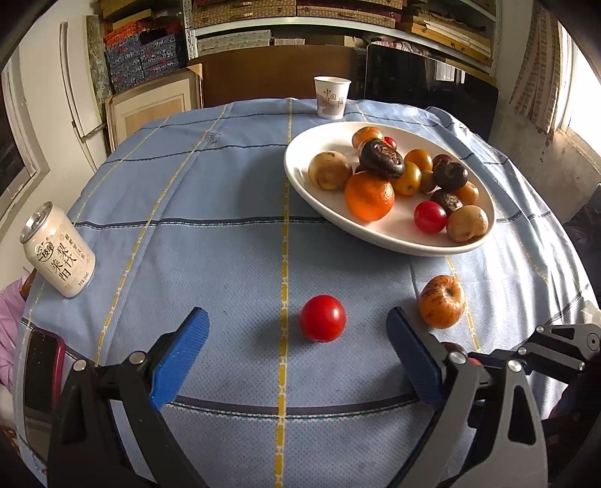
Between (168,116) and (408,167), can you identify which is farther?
(168,116)

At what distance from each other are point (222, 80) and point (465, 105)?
1.43 meters

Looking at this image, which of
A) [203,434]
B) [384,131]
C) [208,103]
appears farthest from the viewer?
[208,103]

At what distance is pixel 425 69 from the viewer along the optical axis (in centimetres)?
172.7

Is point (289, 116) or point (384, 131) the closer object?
point (384, 131)

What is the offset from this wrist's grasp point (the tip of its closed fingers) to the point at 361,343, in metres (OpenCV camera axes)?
(0.045, 0.032, 0.016)

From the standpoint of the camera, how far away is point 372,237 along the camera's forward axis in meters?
0.16

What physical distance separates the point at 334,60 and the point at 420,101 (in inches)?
64.46

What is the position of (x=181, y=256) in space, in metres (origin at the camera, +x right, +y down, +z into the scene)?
(-0.106, 0.009, 0.193)

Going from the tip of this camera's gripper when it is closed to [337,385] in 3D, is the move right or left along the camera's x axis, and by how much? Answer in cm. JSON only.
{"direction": "right", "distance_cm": 2.6}

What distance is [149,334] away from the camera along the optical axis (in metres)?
0.14

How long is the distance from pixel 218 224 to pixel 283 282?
9.3 centimetres

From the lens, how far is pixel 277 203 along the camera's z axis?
0.24 metres

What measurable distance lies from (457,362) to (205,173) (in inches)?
12.37

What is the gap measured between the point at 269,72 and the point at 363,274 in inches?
48.15

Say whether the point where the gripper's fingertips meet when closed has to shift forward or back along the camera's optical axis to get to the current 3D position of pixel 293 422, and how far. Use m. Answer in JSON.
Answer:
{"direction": "back", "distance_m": 0.018}

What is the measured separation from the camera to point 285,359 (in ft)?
0.46

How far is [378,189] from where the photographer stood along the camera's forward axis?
0.601 feet

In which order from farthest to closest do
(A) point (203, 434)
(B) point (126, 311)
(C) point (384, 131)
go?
(C) point (384, 131) → (B) point (126, 311) → (A) point (203, 434)

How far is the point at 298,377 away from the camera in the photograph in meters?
0.13

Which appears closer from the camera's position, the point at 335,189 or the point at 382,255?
the point at 382,255

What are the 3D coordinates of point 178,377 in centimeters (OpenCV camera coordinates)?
(-4.7, 5.2, 7.3)

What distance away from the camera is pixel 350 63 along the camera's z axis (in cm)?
91.5

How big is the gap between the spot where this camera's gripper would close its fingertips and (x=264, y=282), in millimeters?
54

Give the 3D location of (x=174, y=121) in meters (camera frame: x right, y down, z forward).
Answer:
(-0.300, -0.308, 0.443)

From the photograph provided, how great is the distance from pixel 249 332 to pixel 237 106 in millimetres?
518

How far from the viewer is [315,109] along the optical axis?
0.44m
